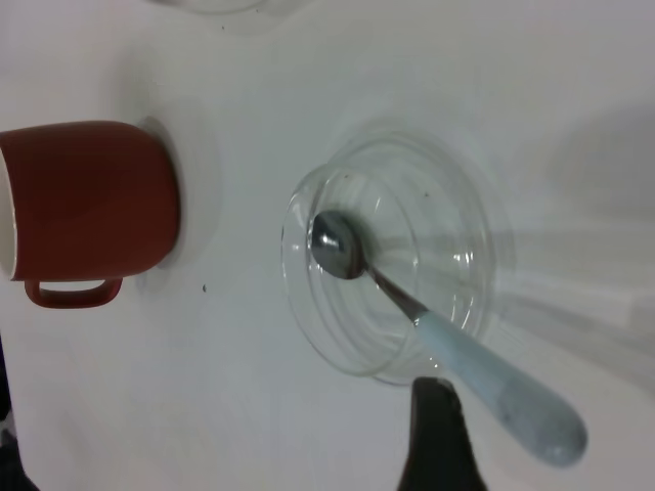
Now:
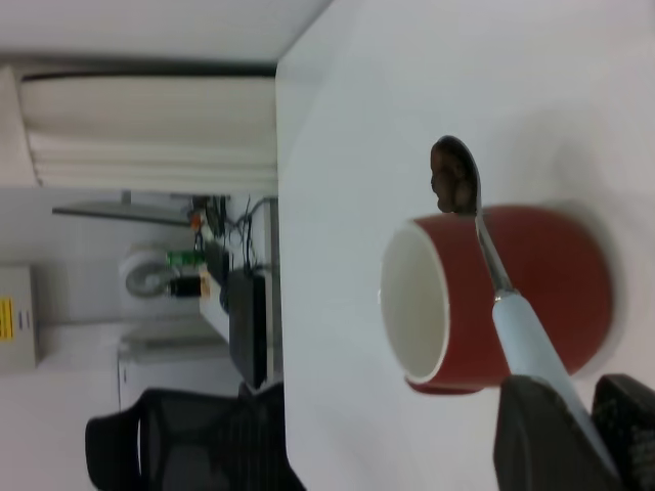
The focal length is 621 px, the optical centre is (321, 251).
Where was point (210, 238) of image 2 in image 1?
out of view
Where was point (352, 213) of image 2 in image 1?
hidden
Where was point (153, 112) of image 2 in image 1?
out of view
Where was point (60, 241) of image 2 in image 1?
out of view
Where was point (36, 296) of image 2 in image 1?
out of view
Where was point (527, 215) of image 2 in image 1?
[99, 127]
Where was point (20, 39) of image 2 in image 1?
out of view
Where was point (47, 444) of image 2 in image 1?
out of view
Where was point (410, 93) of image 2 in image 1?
[53, 61]
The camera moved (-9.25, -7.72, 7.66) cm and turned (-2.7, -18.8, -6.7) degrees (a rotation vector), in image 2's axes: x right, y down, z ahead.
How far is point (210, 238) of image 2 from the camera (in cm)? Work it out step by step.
In image 1: out of view, so can't triangulate
Depth ≈ 205.6 cm
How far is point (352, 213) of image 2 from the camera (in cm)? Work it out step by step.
In image 1: hidden, so can't triangulate
Depth ≈ 61.2 cm
